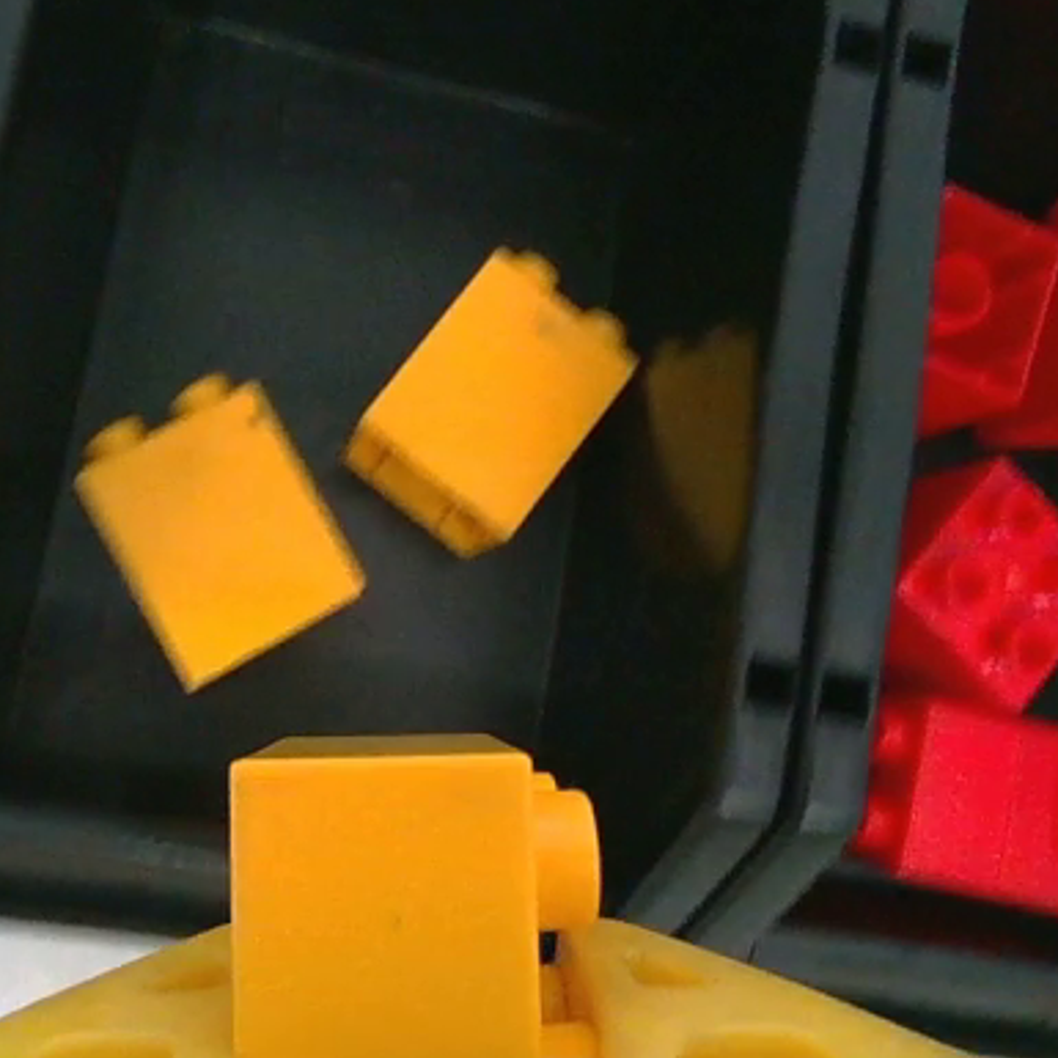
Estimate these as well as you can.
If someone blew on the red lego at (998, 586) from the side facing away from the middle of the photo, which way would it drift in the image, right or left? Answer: left
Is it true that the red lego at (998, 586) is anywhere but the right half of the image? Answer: no
